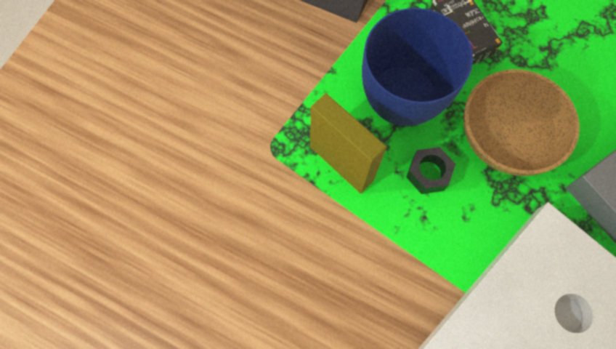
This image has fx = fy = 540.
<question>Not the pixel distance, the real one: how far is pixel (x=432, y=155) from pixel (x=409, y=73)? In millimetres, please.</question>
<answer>79 mm</answer>
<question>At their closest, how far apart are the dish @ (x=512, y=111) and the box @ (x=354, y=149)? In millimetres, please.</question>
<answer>78 mm</answer>
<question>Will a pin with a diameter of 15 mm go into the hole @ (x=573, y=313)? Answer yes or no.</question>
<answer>yes</answer>
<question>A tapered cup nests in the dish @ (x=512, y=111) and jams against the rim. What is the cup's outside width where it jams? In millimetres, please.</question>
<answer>84 mm</answer>
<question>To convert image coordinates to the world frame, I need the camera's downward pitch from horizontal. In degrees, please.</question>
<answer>72°</answer>
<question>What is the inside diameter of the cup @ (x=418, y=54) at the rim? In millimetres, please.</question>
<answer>76 mm</answer>
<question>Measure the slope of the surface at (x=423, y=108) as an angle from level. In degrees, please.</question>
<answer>89°</answer>
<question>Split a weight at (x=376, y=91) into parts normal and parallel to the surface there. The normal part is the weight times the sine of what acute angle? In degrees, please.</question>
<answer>1°</answer>
